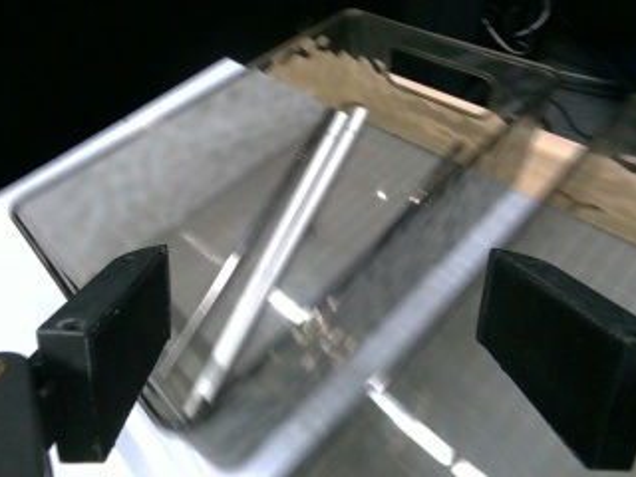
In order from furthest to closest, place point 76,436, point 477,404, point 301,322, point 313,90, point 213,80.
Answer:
point 213,80 → point 313,90 → point 477,404 → point 301,322 → point 76,436

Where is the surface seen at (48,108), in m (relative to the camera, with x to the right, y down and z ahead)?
(-0.569, -0.276, 0.864)

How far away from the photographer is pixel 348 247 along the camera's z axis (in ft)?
0.886

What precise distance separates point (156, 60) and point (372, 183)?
3.200 feet

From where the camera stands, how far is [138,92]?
3.524ft

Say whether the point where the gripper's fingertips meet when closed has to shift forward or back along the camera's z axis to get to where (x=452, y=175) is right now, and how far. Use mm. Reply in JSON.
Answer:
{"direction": "forward", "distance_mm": 85}

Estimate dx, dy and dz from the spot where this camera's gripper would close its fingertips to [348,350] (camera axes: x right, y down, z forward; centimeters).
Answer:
(1.6, 5.1, 11.0)

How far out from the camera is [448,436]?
200 millimetres

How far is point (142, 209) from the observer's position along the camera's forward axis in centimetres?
26.3

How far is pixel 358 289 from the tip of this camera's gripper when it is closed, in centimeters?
7.1

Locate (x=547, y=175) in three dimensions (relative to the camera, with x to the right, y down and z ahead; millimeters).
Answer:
(152, -42, 299)

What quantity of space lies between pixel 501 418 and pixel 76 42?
3.299ft

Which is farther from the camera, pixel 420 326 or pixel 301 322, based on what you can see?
pixel 420 326

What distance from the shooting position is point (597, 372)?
0.228ft

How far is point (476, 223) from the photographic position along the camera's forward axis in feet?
0.894

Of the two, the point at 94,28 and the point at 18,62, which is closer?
the point at 18,62

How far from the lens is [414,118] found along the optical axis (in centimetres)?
33.1

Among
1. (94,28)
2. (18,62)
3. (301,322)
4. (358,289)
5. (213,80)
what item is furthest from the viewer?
(94,28)

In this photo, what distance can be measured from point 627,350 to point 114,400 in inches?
3.03

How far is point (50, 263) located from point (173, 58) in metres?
1.080

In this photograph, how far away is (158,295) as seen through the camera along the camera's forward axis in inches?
3.35

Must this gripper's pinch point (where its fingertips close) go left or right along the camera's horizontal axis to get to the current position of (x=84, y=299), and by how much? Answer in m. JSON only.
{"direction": "left", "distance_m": 0.038}

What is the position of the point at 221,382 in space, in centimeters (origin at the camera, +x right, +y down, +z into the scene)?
(-5.0, 7.4, 21.9)

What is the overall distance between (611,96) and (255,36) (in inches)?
43.81

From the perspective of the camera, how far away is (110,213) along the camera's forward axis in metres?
0.247

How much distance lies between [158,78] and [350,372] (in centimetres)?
109.3

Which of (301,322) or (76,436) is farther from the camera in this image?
(301,322)
